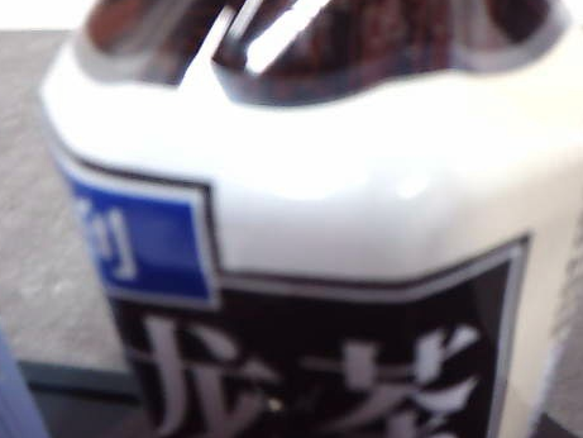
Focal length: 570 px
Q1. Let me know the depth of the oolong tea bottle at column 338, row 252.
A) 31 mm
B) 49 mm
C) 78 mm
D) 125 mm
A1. B)

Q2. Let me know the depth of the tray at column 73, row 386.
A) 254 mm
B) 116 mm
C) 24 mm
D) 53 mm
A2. A)

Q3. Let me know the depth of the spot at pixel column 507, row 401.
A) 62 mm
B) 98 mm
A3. A)

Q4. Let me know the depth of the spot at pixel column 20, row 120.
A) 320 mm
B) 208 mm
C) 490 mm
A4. C)

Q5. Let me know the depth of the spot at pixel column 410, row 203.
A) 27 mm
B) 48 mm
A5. B)

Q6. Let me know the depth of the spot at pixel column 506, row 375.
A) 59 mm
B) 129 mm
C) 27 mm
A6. A)

